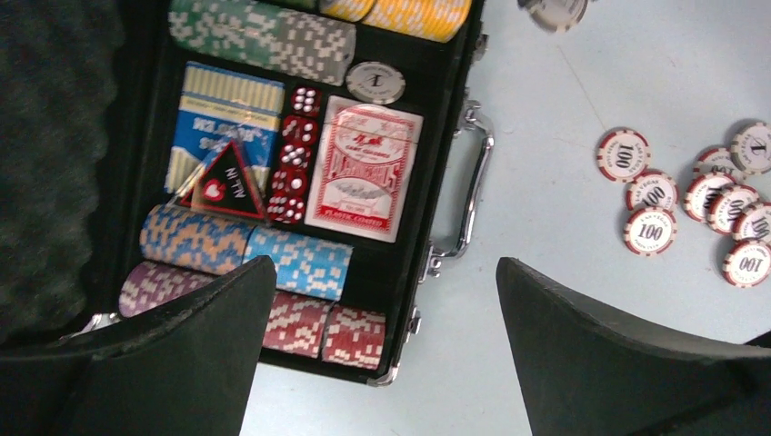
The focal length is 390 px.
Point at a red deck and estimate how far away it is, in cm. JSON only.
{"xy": [362, 167], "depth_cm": 26.8}
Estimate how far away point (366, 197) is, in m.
0.270
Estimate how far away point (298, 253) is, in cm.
25.7
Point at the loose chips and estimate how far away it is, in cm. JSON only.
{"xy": [650, 230], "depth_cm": 30.1}
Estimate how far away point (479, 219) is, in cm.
30.3
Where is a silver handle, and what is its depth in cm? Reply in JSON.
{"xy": [475, 186], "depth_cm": 29.0}
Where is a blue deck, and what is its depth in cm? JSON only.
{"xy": [223, 123], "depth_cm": 26.4}
